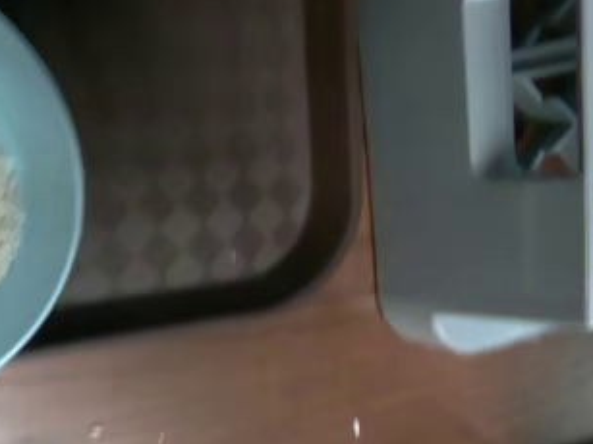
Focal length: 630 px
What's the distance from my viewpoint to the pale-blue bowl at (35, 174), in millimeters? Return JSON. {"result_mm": 187}
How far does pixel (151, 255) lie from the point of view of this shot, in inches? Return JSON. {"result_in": 8.9}
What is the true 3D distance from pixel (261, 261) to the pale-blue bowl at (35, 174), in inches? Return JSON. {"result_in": 3.7}
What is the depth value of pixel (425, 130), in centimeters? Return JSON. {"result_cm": 23.6}
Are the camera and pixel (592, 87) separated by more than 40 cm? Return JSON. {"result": false}
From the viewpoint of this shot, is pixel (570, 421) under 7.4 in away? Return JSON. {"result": false}
